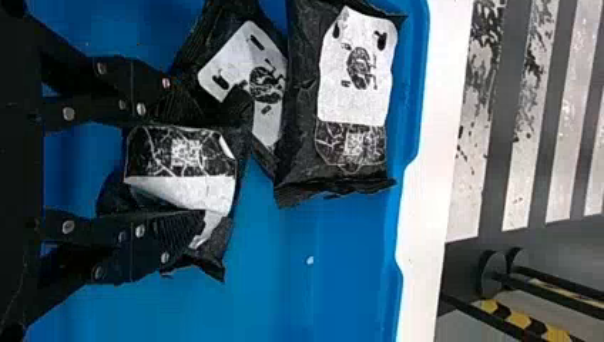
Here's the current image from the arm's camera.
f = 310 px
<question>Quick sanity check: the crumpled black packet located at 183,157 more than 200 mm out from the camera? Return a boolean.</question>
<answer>False</answer>
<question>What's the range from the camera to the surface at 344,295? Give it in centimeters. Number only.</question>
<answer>25.0</answer>
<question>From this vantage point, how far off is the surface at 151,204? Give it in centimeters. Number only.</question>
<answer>16.1</answer>
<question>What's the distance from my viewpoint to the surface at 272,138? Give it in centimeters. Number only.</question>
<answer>19.3</answer>
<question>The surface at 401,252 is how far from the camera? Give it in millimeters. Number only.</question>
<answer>342</answer>
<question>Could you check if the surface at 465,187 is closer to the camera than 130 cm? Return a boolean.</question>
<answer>False</answer>
